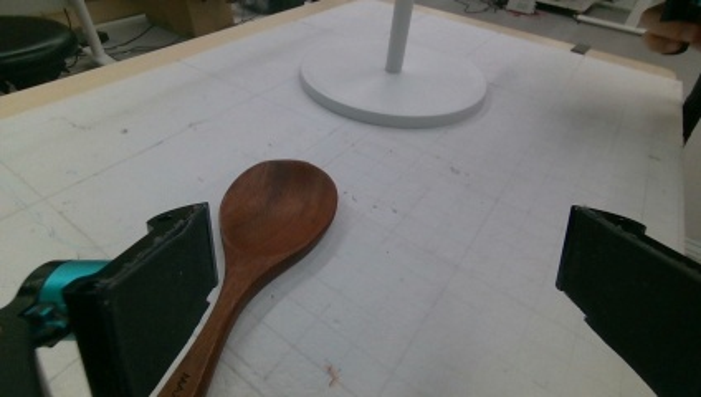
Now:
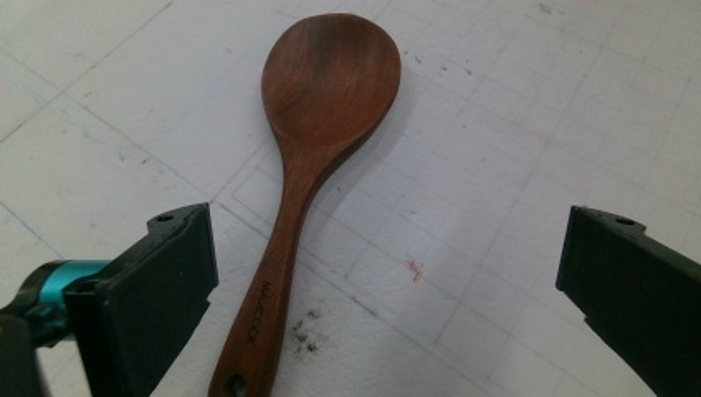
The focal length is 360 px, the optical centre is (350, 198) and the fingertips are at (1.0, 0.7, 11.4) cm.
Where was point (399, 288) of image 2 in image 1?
[314, 392]
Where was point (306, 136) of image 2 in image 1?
[250, 248]
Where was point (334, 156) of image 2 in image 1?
[272, 265]
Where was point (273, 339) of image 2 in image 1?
out of view
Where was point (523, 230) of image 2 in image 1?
[433, 342]
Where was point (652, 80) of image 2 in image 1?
[535, 226]
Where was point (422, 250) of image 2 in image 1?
[340, 356]
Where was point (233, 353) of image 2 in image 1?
out of view
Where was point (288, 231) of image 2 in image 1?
[217, 328]
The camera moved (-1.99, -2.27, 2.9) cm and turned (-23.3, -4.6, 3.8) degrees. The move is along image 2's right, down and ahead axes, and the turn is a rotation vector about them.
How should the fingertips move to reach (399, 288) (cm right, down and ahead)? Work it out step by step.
Same point in image 1: (314, 392)
Lens distortion: small
Without the rotation = (314, 392) rotated by (23.3, 4.6, -3.8) degrees = (353, 230)
Shift in y = 230 - 288 = -58 px
Pixels from centre = 230 - 198 = 32 px
Depth = (focal length * move down - pixels from centre * move ahead) / shift = (360 * (-2.27) - 32 * 2.9) / (-58) = (-817.2 - 92.8) / (-58) = -910 / (-58) = 15.7 cm
Right of the camera = (x - centre x) * depth / focal length = (399 - 350) * 15.7 / 360 = 2.1 cm
Down from the camera = (y - centre y) * depth / focal length = (288 - 198) * 15.7 / 360 = 3.9 cm
Offset = (right, down, depth) - fingertips = (2.1, 3.9, 15.7) - (1.0, 0.7, 11.4) = (1.1, 3.2, 4.3) cm
If I closed now, would that point be between the fingertips? no
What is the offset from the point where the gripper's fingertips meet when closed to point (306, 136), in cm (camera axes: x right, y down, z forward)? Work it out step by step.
Same point in image 1: (250, 248)
Lens distortion: small
Without the rotation = (250, 248) rotated by (23.3, 4.6, -3.8) degrees = (277, 105)
Shift in y = 105 - 136 = -31 px
Pixels from centre = 105 - 198 = -93 px
Depth = (focal length * move down - pixels from centre * move ahead) / shift = (360 * (-2.27) - (-93) * 2.9) / (-31) = (-817.2 - (-269.7)) / (-31) = -547.5 / (-31) = 17.7 cm
Right of the camera = (x - centre x) * depth / focal length = (306 - 350) * 17.7 / 360 = -2.2 cm
Down from the camera = (y - centre y) * depth / focal length = (136 - 198) * 17.7 / 360 = -3.0 cm
Offset = (right, down, depth) - fingertips = (-2.2, -3.0, 17.7) - (1.0, 0.7, 11.4) = (-3.2, -3.7, 6.3) cm
If I closed now, would that point be between the fingertips? no
